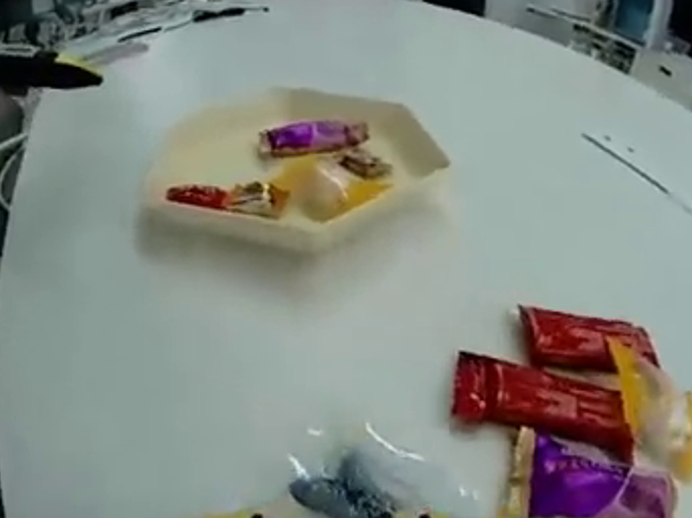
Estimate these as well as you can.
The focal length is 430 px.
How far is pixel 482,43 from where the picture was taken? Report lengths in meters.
0.774 m

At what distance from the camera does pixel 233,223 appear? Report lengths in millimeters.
228 mm

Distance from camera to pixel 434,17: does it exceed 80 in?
no

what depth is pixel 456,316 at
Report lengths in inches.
8.4 in

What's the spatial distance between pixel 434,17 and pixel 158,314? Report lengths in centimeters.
111.7 cm

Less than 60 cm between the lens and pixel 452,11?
no

